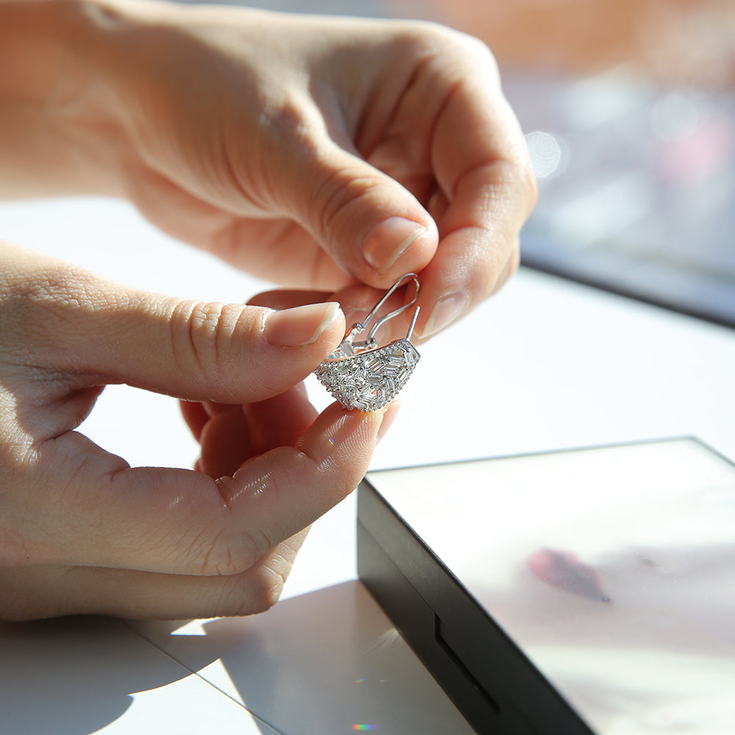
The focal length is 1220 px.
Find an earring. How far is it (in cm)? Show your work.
Location: (370, 361)
Endpoints: (342, 406), (419, 284)
Span in the image = √((419 − 342)² + (406 − 284)²) = 144 px
Real span ≈ 2.9 cm
Distance = focal length × real span / span in the image = 1220 × 2.9 / 144 = 24.6 cm
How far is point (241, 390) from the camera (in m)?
0.237
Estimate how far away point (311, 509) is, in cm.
23.7
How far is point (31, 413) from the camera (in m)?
0.230
